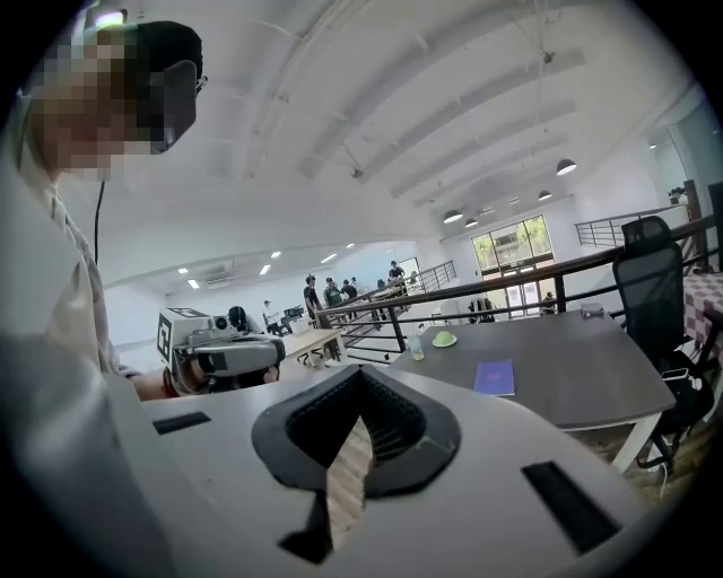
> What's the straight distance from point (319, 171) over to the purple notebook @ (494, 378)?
3.63 m.
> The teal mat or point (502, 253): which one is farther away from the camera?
Teal mat not visible.
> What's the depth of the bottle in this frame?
0.91 m.
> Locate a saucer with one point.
(443, 340)
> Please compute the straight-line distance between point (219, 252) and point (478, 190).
7.47 m.
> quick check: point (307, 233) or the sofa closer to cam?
No sofa in this image.
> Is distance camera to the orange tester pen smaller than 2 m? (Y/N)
Not in the image.
